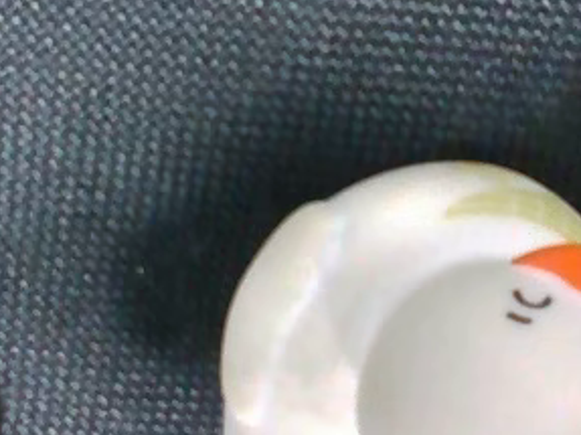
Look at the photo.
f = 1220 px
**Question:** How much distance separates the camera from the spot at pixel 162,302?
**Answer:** 154 millimeters.

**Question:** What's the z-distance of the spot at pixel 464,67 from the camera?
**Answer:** 142 millimeters.

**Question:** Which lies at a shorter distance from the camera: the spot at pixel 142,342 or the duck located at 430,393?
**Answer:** The duck located at 430,393.

